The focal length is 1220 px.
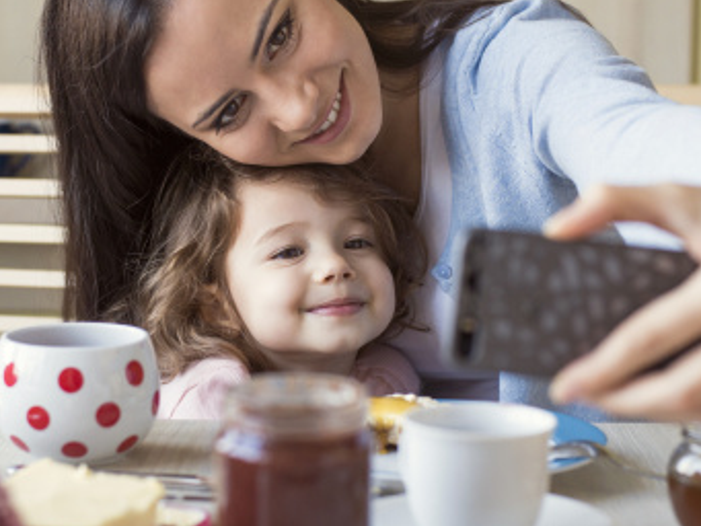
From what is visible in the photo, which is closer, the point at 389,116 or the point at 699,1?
the point at 389,116

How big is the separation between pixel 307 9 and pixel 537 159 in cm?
31

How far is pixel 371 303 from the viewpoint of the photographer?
137 cm

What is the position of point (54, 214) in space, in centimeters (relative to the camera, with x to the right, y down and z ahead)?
(-45, -7, 183)

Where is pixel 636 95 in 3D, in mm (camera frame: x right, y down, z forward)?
(230, -135, 1004)

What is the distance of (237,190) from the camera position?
144 cm

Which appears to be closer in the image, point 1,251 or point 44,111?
point 44,111

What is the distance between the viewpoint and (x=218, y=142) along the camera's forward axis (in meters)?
1.33

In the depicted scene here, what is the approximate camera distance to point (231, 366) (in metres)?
1.37

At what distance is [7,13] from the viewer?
2.39 meters

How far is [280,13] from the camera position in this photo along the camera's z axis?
4.13ft

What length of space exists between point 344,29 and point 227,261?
316 mm

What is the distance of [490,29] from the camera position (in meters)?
1.38

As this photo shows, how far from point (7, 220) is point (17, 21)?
413 mm

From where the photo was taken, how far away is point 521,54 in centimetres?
128

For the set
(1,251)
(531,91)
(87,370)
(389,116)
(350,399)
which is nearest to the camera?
(350,399)

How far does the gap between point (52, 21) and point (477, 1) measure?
52 centimetres

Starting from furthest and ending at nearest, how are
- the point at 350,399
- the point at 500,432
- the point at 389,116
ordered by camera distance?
the point at 389,116 > the point at 500,432 > the point at 350,399

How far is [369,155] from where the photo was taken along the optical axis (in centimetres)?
155

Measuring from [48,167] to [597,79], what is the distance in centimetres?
138

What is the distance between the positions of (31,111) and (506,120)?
73cm

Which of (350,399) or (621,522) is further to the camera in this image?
(621,522)

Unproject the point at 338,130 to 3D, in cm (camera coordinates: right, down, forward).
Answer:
(-1, -14, 133)
